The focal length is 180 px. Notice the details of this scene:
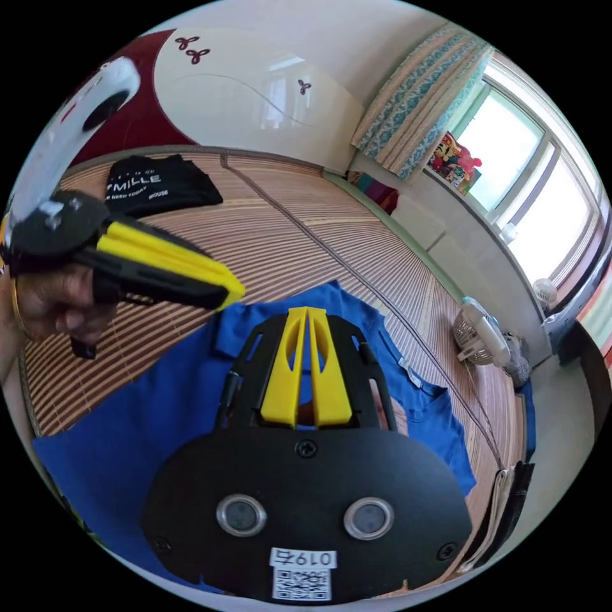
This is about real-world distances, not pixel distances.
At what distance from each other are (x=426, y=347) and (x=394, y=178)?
1766 millimetres

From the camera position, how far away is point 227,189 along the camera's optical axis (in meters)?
0.60

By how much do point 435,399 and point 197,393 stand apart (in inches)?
22.13

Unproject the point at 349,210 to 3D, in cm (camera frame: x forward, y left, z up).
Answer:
(103.4, -27.0, 66.3)

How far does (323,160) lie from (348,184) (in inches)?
15.18

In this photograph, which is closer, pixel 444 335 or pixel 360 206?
pixel 444 335

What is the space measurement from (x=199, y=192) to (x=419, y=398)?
3.034 ft

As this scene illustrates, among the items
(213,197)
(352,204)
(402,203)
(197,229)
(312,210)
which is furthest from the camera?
(402,203)

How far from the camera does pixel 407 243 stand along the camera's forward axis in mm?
1233

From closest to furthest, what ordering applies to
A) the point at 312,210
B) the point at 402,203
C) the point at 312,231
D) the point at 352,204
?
the point at 312,231, the point at 312,210, the point at 352,204, the point at 402,203

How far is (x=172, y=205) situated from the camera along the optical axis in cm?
39.4

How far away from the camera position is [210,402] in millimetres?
212

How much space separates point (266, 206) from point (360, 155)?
5.590 feet

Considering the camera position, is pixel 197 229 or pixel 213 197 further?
pixel 213 197

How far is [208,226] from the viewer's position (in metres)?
0.42

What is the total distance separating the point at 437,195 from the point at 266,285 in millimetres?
1880

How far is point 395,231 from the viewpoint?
4.224 feet

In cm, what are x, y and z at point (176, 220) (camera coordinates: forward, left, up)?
(39.0, 37.9, 26.4)

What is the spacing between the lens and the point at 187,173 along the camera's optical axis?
1.612 feet

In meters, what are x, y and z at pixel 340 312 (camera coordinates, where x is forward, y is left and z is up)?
(0.409, -0.076, 0.000)

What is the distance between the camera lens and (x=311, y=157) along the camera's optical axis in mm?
1178

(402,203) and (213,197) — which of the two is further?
(402,203)

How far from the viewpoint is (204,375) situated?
22.7 centimetres
